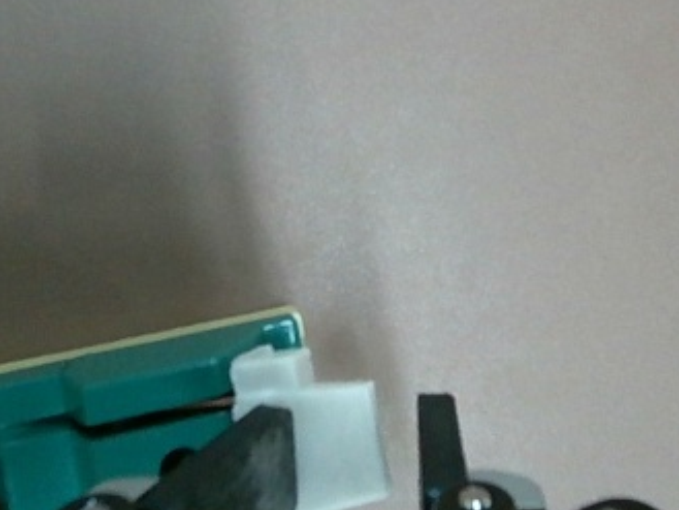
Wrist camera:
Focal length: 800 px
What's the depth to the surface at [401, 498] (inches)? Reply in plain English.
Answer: The surface at [401, 498] is at a depth of 8.8 inches.
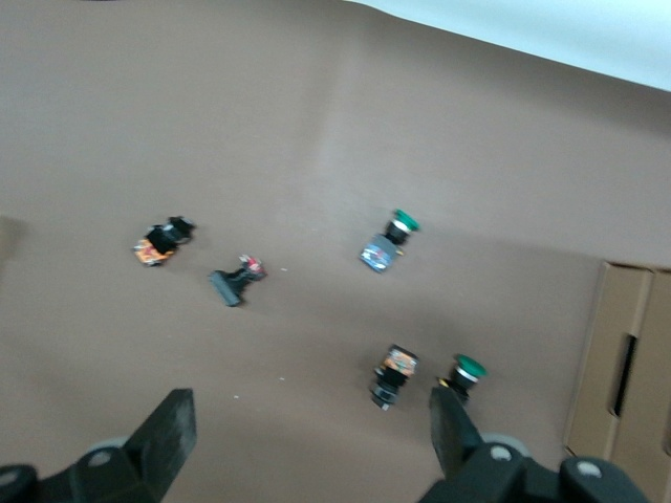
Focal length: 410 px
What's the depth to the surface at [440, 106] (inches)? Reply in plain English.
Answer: The surface at [440, 106] is at a depth of 20.4 inches.
